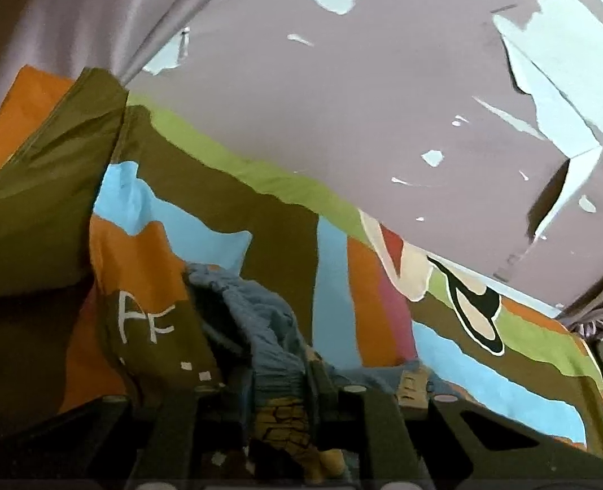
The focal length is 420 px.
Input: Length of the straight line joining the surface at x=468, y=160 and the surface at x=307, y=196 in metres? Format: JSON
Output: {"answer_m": 0.24}
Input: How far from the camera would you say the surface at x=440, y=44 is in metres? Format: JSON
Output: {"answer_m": 0.40}
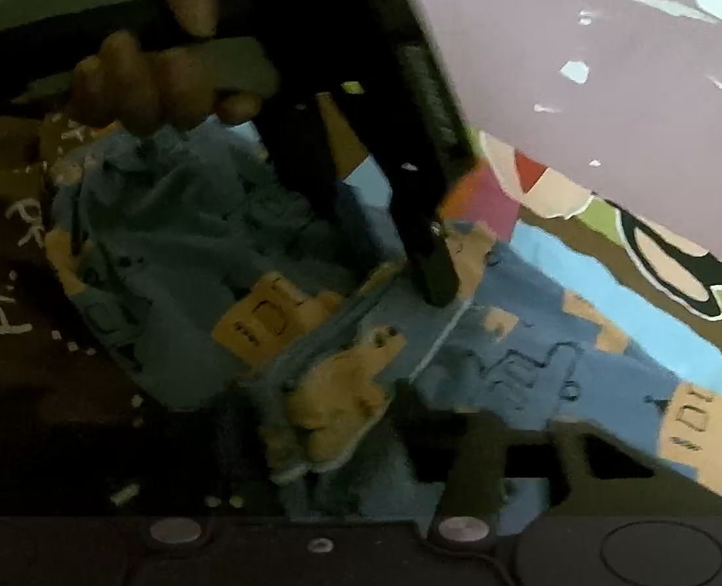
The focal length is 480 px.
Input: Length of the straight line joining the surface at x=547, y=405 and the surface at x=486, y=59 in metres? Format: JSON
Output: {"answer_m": 0.38}
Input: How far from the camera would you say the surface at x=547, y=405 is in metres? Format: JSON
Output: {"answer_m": 0.21}
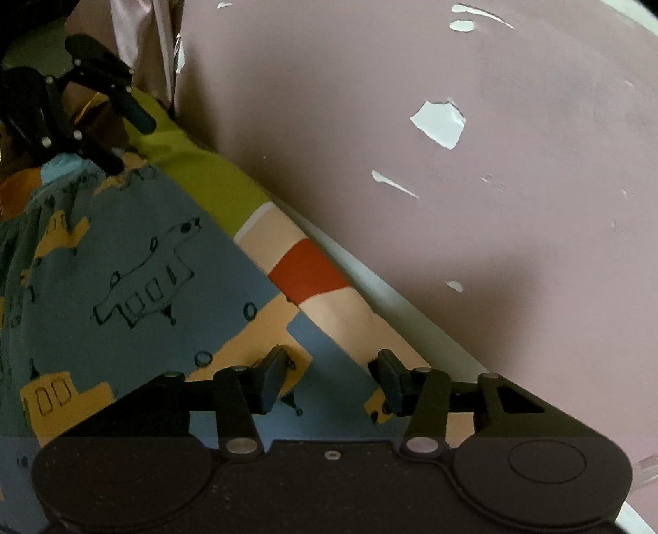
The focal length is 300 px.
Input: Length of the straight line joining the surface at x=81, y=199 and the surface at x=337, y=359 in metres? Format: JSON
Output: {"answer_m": 0.26}
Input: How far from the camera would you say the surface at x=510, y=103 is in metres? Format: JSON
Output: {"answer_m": 0.11}
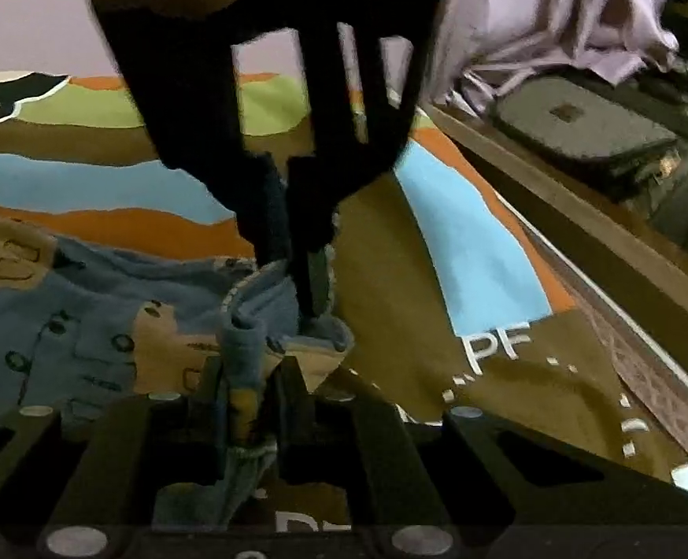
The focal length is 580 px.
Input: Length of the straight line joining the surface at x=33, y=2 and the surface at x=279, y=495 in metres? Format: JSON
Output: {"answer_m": 0.51}
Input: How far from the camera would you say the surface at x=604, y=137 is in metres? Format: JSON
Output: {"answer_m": 0.45}
